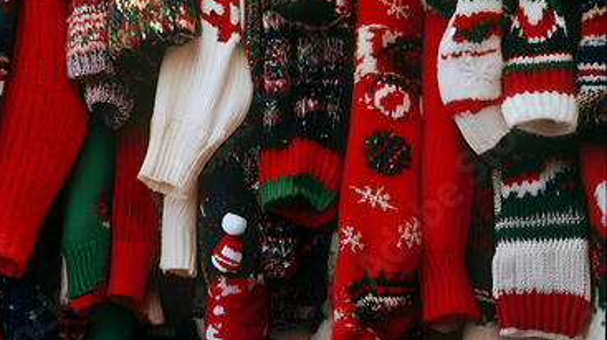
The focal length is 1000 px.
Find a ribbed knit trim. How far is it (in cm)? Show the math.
Pixel: (541, 314)
Edges: (497, 311), (586, 316)
Size in the image = √((586 − 497)² + (316 − 311)²) = 89 px
True size ≈ 8.1 cm
Depth = focal length × true size / size in the image = 1000 × 8.1 / 89 = 91.0 cm
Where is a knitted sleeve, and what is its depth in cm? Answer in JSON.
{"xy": [379, 157], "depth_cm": 91.1}
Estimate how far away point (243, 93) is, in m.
0.932
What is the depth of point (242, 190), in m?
0.969
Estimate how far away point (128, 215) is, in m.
0.980
